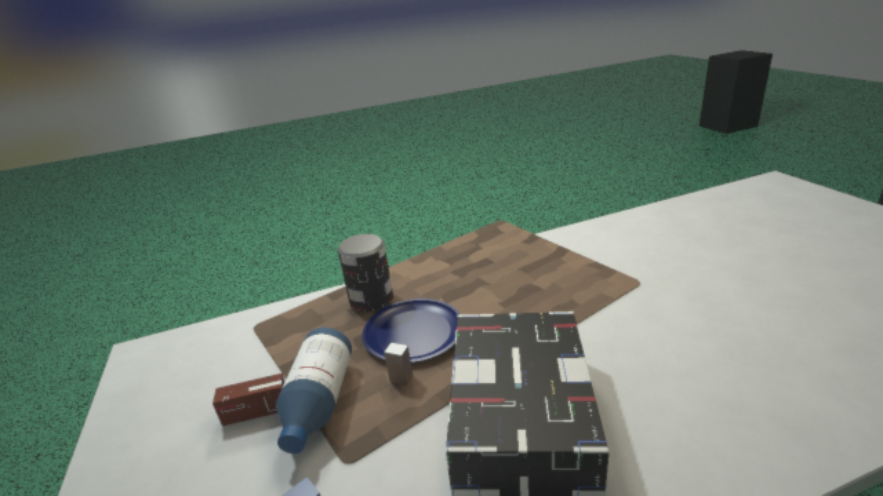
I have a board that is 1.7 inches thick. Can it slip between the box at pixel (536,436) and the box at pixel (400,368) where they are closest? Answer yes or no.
yes
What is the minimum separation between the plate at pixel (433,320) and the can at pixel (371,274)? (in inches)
roughly 0.4 inches
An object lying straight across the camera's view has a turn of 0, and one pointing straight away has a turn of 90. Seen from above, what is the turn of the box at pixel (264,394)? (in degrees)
roughly 14°
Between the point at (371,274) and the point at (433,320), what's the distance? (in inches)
roughly 4.7 inches
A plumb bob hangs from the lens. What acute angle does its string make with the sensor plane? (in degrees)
roughly 28°
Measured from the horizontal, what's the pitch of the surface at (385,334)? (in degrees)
roughly 1°
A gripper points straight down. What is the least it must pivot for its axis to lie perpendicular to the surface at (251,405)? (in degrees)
roughly 90°
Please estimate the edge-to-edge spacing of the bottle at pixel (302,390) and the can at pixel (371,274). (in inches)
roughly 4.6 inches
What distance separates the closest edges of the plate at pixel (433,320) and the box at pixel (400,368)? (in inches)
roughly 0.3 inches
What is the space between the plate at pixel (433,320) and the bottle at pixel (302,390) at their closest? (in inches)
roughly 1.1 inches
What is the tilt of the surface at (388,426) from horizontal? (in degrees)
roughly 0°
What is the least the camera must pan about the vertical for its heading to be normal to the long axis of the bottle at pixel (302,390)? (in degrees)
roughly 87°
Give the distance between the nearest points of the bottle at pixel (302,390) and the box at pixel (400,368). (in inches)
roughly 2.1 inches
